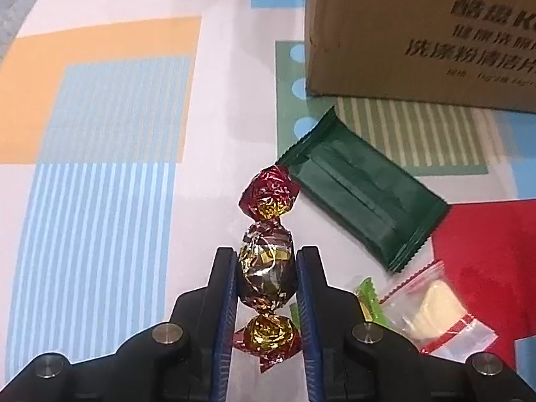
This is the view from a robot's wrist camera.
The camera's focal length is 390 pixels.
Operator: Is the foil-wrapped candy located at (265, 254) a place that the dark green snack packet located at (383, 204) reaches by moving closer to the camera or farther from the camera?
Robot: closer
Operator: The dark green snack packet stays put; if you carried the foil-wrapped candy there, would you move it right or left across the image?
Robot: right
